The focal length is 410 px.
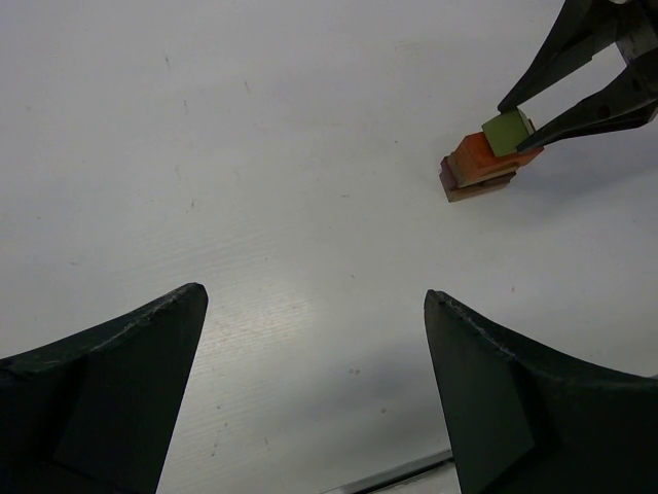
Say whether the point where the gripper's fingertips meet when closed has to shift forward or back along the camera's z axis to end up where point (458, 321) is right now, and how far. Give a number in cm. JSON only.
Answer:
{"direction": "back", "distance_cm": 3.8}

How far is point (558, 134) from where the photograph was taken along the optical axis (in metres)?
0.27

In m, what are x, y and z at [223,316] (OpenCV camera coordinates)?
(-0.093, 0.058, 0.355)

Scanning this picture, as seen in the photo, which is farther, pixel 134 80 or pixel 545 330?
pixel 134 80

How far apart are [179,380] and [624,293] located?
408mm

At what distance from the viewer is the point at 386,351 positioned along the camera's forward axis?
13.94 inches

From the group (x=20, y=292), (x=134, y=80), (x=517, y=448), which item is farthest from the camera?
(x=134, y=80)

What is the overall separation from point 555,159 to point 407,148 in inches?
5.94

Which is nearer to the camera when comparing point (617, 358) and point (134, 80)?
point (617, 358)

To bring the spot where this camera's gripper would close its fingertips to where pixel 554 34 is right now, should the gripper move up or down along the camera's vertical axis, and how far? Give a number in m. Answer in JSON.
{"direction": "up", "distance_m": 0.146}

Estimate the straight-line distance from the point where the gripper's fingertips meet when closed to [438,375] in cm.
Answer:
5.1

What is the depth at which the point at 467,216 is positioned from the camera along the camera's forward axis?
1.265ft

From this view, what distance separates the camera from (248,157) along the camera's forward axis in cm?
39.0

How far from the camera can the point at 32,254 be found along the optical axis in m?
0.36

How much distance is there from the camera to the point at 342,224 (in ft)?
1.24

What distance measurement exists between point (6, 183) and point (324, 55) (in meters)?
0.33

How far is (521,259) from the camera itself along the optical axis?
378mm

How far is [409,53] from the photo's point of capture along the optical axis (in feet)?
1.39

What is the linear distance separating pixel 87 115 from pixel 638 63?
437 mm

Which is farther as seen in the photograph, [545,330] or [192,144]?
[192,144]

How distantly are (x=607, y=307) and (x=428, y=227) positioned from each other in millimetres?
181

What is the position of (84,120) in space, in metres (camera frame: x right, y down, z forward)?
(-0.239, -0.127, 0.392)

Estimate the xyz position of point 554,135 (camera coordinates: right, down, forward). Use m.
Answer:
(0.149, -0.076, 0.265)

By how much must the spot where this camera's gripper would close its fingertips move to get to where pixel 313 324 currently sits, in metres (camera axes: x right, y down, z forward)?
(-0.008, 0.048, 0.207)

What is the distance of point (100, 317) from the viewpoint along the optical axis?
0.35 m

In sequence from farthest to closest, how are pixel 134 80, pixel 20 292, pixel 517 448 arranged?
pixel 134 80
pixel 20 292
pixel 517 448

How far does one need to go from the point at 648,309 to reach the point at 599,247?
2.75 inches
